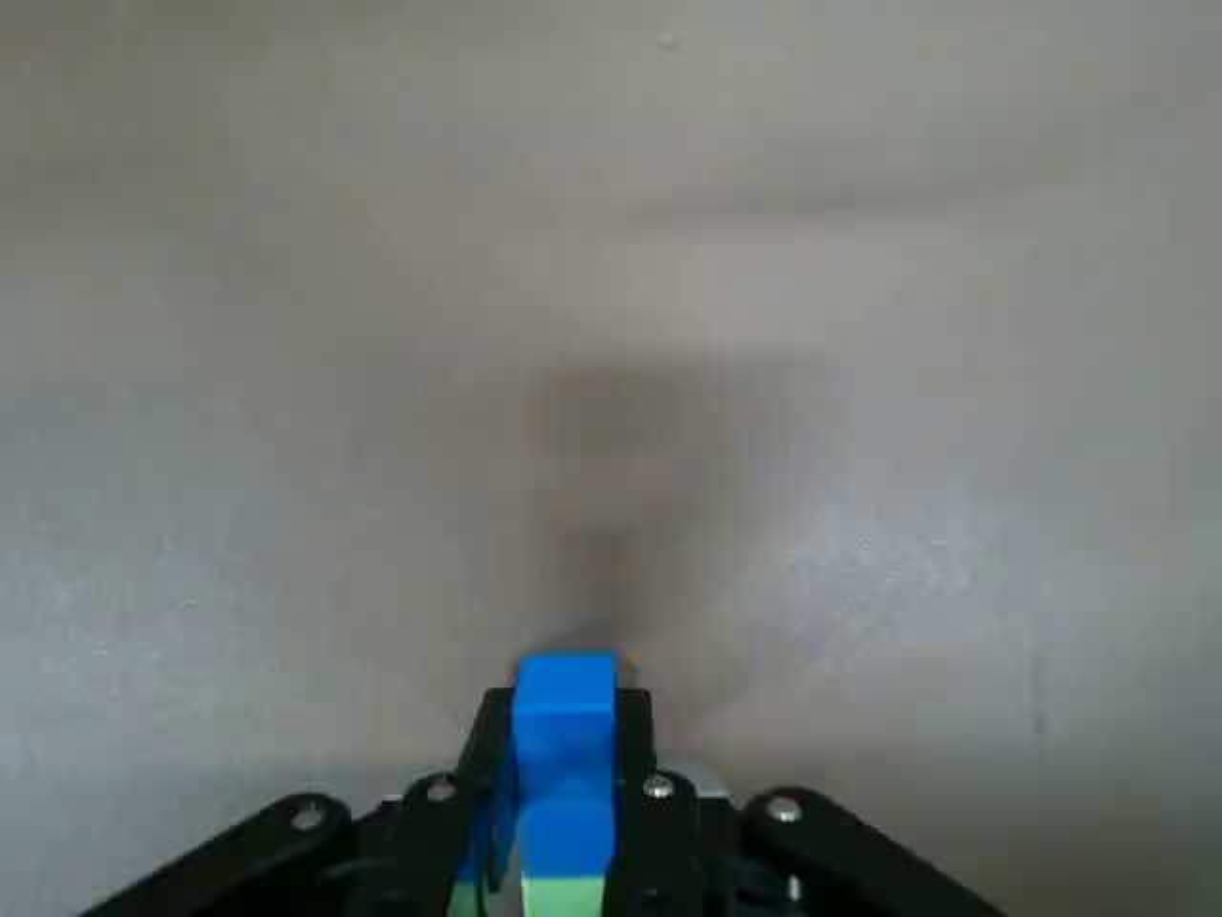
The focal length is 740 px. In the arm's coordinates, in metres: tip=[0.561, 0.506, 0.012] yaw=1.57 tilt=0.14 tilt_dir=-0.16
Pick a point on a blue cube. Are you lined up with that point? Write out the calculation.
Blue cube: pixel (566, 694)
Spot straight below the gripper: (573, 720)
Offset right in the image ≈ 0.000 m
Offset up in the image ≈ 0.015 m
Image right, in the arm's axes = (cos(yaw), sin(yaw)) = (cos(1.57), sin(1.57)) = (0.001, 1.000)
Image up, in the arm's axes = (-sin(yaw), cos(yaw)) = (-1.000, 0.001)
Move = offset right * image right + offset up * image up = 0.000 * (0.001, 1.000) + 0.015 * (-1.000, 0.001) = (-0.015, 0.000) m
Goal = tip + move = (0.561, 0.506) + (-0.015, 0.000) = (0.546, 0.506) m
Distance to move = sqrt((-0.015)^2 + 0.000^2) = 0.015 m
Lined up (within 0.02 m)? 0.015 < 0.02, so yes
